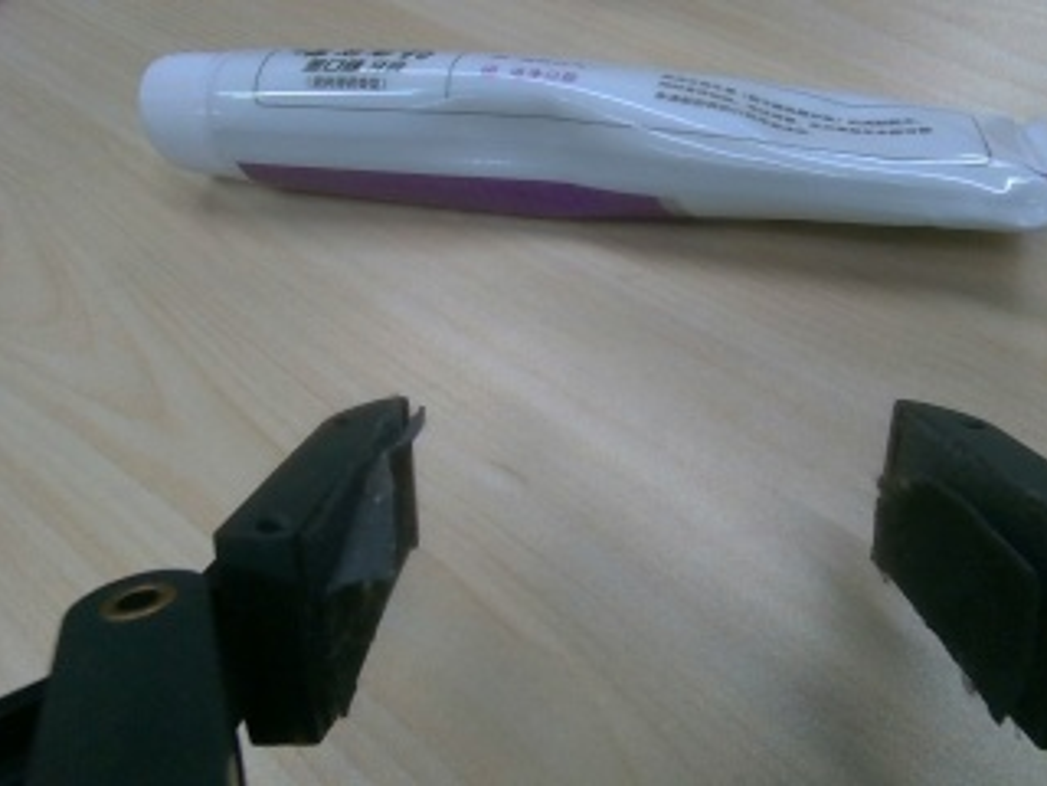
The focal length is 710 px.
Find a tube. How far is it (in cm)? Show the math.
Pixel: (610, 139)
Edges: (618, 216), (633, 69)
Size in pixels = √((633 − 618)² + (216 − 69)²) = 148 px
Real size ≈ 2.9 cm
Depth = focal length × real size ÷ size in pixels = 710 × 2.9 ÷ 148 = 13.9 cm
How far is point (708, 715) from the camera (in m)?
0.111
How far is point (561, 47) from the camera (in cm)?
19.3
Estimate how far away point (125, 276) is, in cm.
17.4
